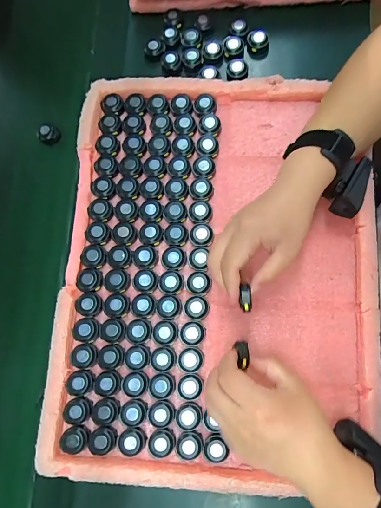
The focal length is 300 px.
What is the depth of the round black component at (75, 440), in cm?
33.7
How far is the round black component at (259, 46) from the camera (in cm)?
43.7
